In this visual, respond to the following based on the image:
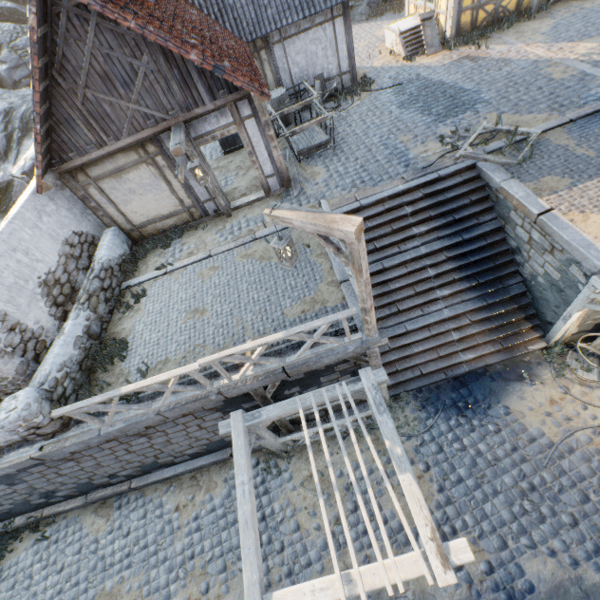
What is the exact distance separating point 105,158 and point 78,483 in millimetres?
8915

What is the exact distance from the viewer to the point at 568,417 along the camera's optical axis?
7253 millimetres

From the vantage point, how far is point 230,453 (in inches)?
335

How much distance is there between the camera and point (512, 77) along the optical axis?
33.4 feet

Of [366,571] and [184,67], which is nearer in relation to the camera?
[366,571]

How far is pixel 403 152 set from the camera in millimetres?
9412

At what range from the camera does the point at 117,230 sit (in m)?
9.56

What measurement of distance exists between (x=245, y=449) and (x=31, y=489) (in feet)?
22.9

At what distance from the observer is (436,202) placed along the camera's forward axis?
8.40 metres

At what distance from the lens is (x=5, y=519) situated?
359 inches

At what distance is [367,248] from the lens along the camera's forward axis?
8.54 metres

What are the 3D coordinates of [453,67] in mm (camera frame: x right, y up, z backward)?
(5881, 8910, -11608)

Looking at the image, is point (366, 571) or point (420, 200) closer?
point (366, 571)

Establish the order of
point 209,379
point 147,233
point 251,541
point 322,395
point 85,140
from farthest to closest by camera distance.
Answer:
point 147,233 > point 85,140 > point 209,379 > point 322,395 > point 251,541

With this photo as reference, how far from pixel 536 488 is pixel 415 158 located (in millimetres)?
8932

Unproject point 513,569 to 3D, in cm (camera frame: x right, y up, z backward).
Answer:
(428, -540, -611)

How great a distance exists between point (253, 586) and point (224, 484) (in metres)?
4.16

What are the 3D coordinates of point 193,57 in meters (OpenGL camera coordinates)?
(-2.18, 4.95, -6.18)

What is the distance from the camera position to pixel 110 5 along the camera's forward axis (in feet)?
18.2

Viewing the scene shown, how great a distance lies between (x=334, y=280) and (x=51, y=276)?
7.13m

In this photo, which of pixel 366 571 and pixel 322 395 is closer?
pixel 366 571

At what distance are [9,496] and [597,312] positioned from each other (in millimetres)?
15911

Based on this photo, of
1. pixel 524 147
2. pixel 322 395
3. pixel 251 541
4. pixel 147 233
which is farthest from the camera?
pixel 147 233
